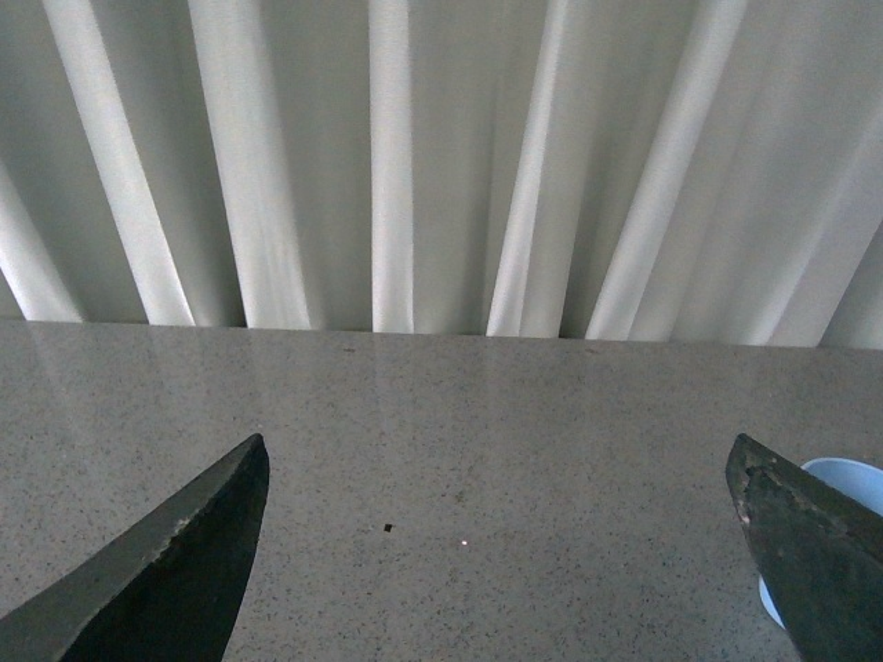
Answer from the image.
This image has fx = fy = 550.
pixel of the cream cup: No cream cup in view
